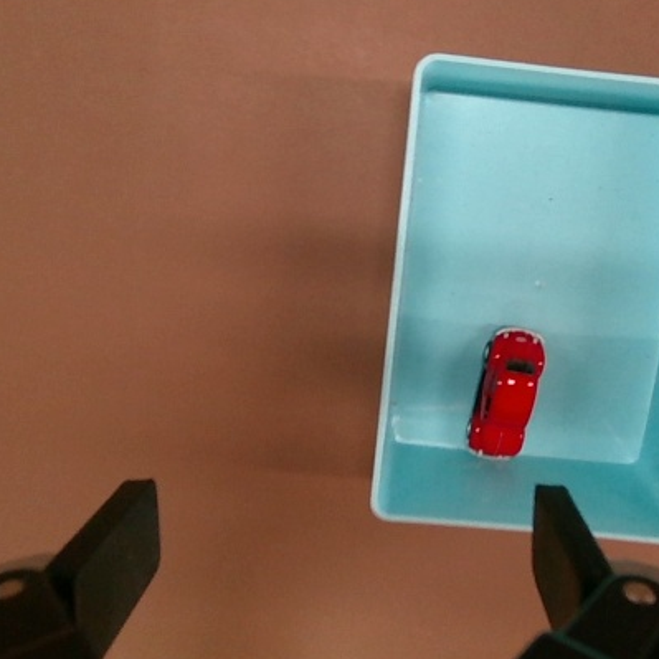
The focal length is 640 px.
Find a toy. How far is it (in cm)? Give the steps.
Position in the image: (506, 392)
Opposite edges: (493, 456), (522, 330)
Size in pixels = √((522 − 493)² + (456 − 330)²) = 129 px
Physical size ≈ 10.6 cm
Depth = focal length × physical size / size in pixels = 640 × 10.6 / 129 = 52.6 cm
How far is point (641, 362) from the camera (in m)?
0.534
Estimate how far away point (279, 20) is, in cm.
48.2
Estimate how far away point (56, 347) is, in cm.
53.3
